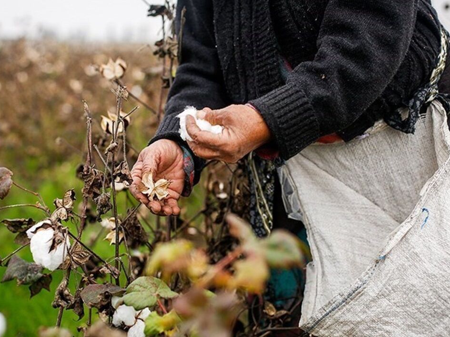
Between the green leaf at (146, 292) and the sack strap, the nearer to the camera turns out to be the green leaf.
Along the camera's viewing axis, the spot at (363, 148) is 4.7 feet out.
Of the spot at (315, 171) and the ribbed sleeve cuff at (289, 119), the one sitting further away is the spot at (315, 171).
